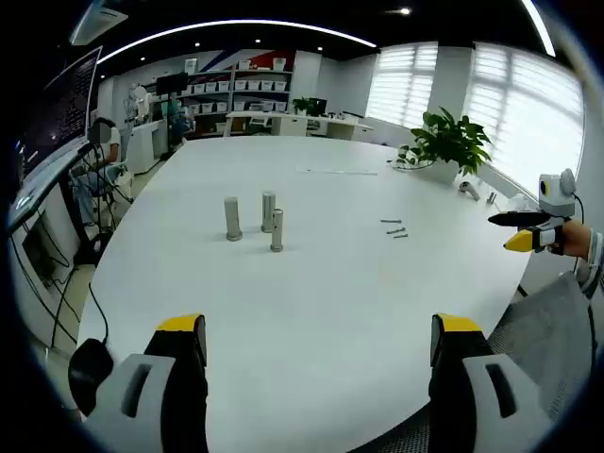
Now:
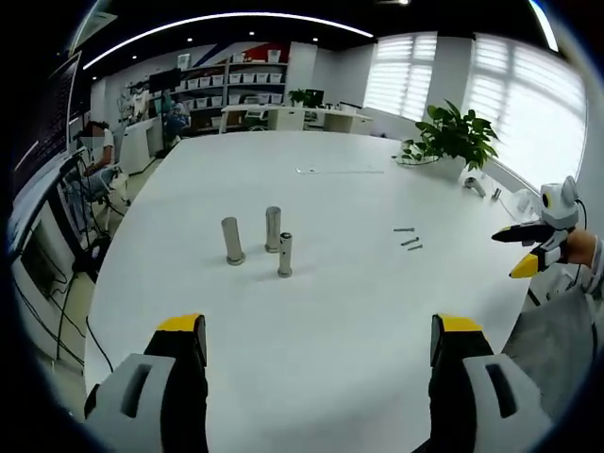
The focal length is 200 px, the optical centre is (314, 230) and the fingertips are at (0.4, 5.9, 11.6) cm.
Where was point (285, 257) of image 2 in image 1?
[277, 232]
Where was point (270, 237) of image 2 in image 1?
[265, 219]
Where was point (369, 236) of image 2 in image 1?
[357, 225]
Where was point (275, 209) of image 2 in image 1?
[270, 193]
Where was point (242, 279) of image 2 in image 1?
[238, 253]
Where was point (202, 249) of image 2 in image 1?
[203, 228]
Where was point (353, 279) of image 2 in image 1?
[339, 258]
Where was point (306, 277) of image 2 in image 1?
[295, 253]
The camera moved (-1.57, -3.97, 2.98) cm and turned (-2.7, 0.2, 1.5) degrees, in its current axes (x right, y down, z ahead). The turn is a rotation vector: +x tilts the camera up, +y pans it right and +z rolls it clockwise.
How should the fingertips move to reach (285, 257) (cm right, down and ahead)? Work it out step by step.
In image 1: (277, 232)
Lens distortion: small
Corrected for the turn = (277, 232) rotated by (2.7, -0.2, -1.5) degrees = (276, 224)
Parallax in y = 224 − 257 = -33 px
Pixels from centre = 224 − 230 = -6 px
Depth = (focal length × move down − pixels from centre × move ahead) / parallax = (200 × (-3.97) − (-6) × 2.98) / (-33) = (-794 − (-17.88)) / (-33) = -776.12 / (-33) = 23.5 cm
Right of the camera = (x − centre x) × depth / focal length = (285 − 314) × 23.5 / 200 = -3.4 cm
Down from the camera = (y − centre y) × depth / focal length = (257 − 230) × 23.5 / 200 = 3.2 cm
From the fingertips = (right, down, depth) − fingertips = (-3.4, 3.2, 23.5) − (0.4, 5.9, 11.6) = (-3.8, -2.7, 11.9) cm
If I closed now, would that point be between the fingertips? no
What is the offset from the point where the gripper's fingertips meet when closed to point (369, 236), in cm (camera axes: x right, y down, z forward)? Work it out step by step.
In image 1: (357, 225)
Lens distortion: small
Corrected for the turn = (357, 225) rotated by (2.7, -0.2, -1.5) degrees = (356, 214)
Parallax in y = 214 − 236 = -22 px
Pixels from centre = 214 − 230 = -16 px
Depth = (focal length × move down − pixels from centre × move ahead) / parallax = (200 × (-3.97) − (-16) × 2.98) / (-22) = (-794 − (-47.68)) / (-22) = -746.32 / (-22) = 33.9 cm
Right of the camera ≈ 9.6 cm
Down from the camera ≈ 1.0 cm
From the fingertips = (right, down, depth) − fingertips = (9.6, 1.0, 33.9) − (0.4, 5.9, 11.6) = (9.2, -4.9, 22.3) cm
If I closed now, would that point be between the fingertips? no
